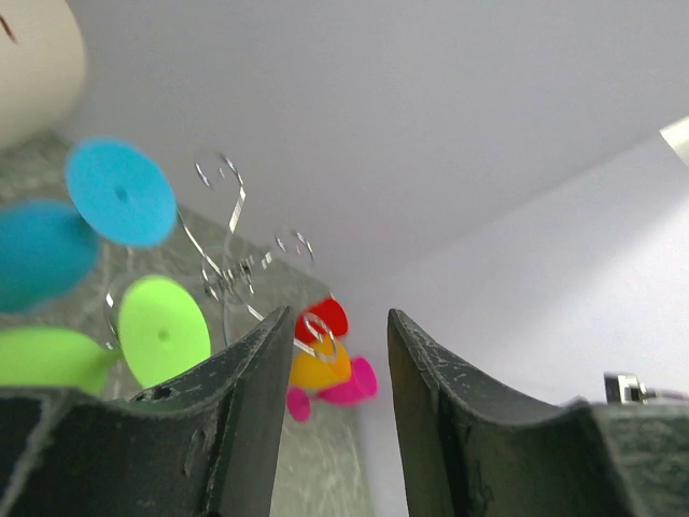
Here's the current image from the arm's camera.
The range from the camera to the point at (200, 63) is 0.611 metres.
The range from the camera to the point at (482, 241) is 1.046 metres.
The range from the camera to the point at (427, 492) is 0.087 metres.
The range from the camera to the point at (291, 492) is 0.725 metres.
